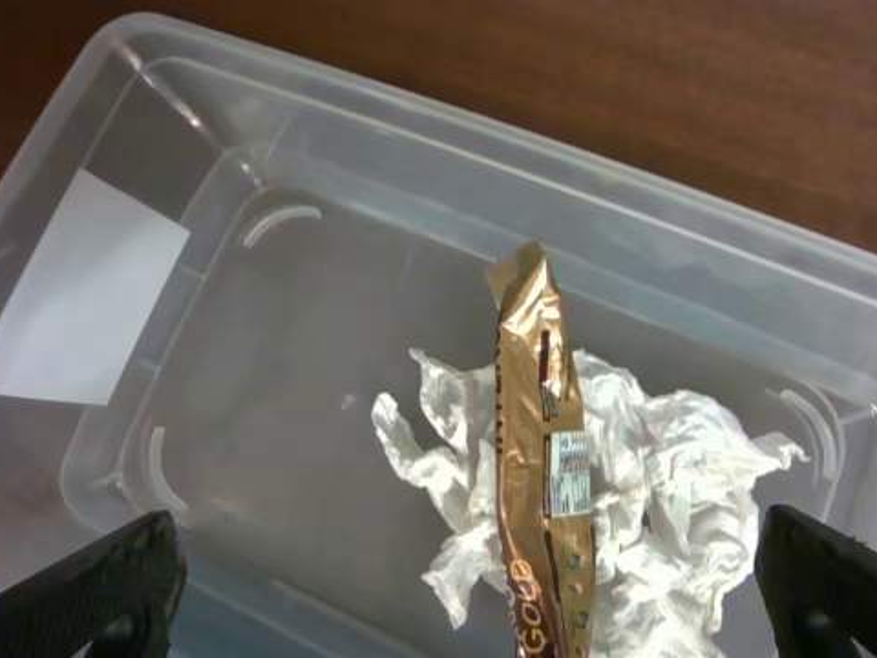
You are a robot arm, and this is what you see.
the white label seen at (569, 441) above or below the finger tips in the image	above
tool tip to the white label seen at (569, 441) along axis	10.6cm
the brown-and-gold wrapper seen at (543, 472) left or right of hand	right
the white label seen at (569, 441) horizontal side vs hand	right
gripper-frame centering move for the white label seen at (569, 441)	right: 3.5cm, then down: 5.9cm
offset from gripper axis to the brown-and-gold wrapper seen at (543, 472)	right: 2.5cm, then down: 6.5cm
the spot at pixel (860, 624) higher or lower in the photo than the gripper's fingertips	lower
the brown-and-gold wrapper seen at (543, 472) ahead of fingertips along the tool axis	9.6cm
